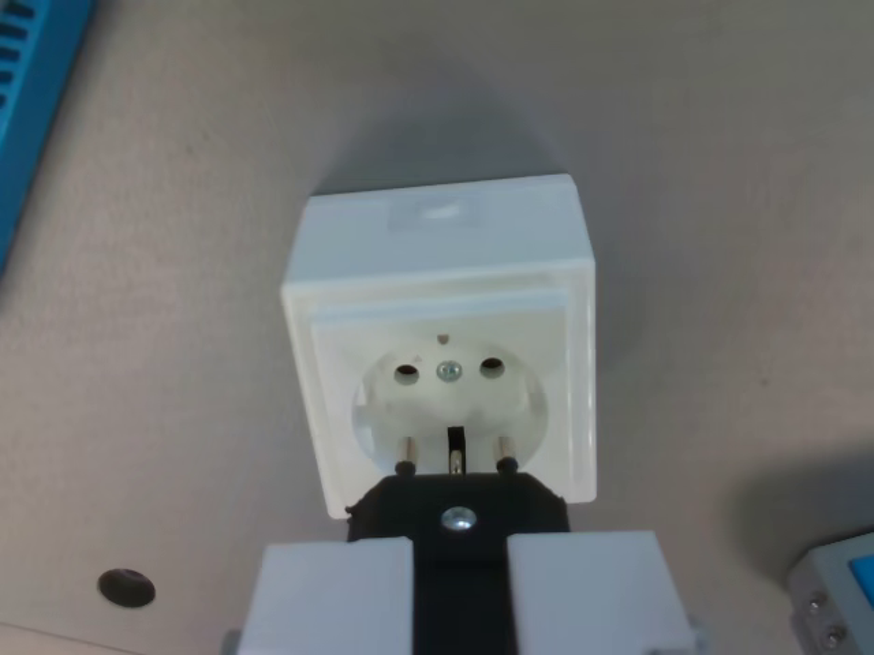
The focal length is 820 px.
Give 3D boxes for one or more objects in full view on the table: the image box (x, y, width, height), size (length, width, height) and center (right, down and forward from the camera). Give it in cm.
- white power socket: [283, 175, 314, 344]; [5.9, 5.7, 4.9]; [0.2, 0.1, 18.7] cm

